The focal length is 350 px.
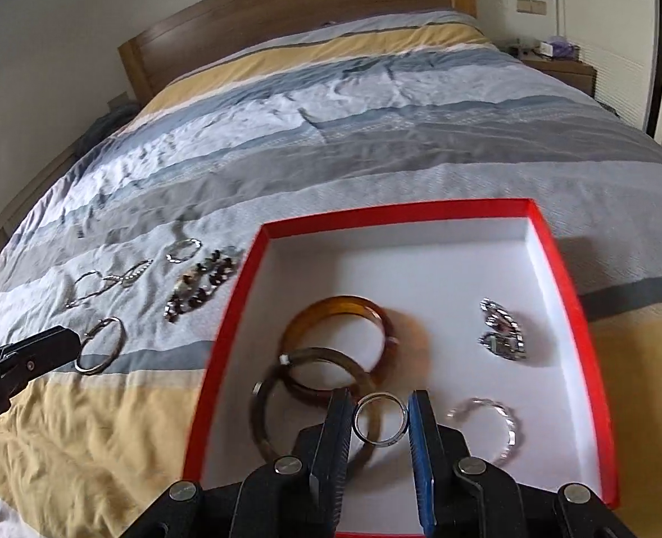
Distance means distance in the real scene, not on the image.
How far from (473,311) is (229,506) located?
18.7cm

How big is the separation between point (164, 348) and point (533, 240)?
29.6 centimetres

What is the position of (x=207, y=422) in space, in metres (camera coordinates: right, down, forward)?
(-0.070, 0.081, 0.168)

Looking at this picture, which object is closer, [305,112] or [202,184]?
[202,184]

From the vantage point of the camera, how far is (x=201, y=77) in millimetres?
1271

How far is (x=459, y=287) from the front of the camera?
0.223 meters

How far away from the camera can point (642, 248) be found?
194 mm

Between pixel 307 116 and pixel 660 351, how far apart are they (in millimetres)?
620

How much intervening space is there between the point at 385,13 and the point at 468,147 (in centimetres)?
140.4

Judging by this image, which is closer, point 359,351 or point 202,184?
point 359,351

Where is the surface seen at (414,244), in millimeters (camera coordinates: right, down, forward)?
(63, -19, 259)

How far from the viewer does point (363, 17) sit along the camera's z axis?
131.3 centimetres

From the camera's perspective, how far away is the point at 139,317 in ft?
0.988

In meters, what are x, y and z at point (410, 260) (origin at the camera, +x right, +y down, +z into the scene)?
(0.058, -0.007, 0.250)

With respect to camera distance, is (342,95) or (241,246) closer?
(241,246)

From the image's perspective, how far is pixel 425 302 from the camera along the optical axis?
22.3 cm

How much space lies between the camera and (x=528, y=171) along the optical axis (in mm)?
298

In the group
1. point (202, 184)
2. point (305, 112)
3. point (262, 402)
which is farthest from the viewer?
point (305, 112)

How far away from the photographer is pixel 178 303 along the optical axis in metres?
0.291

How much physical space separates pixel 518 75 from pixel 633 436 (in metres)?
0.763

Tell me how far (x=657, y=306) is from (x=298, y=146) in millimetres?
462

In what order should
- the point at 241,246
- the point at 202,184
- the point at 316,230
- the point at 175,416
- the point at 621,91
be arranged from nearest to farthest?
1. the point at 175,416
2. the point at 316,230
3. the point at 241,246
4. the point at 202,184
5. the point at 621,91

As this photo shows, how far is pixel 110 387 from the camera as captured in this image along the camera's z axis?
24.9 centimetres
